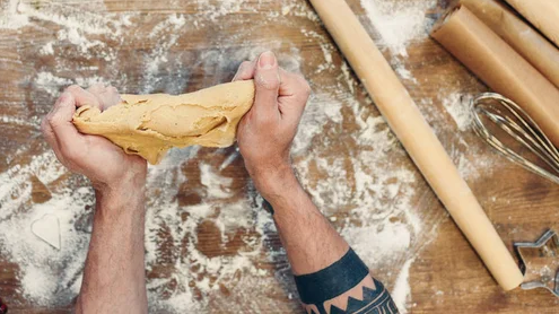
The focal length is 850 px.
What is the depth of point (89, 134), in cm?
94.0
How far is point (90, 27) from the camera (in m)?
1.063
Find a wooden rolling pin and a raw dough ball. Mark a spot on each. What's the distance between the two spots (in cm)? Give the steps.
Wooden rolling pin: at (410, 129), depth ~ 103.2 cm
Raw dough ball: at (171, 119), depth ~ 92.0 cm
Difference in the image plane ~ 28.4 cm
Depth difference = 103.2 - 92.0 = 11.2 cm
Distance = sqrt(difference in the image plane**2 + depth difference**2) = sqrt(28.4**2 + 11.2**2) = 30.5 cm
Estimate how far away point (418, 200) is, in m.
1.075
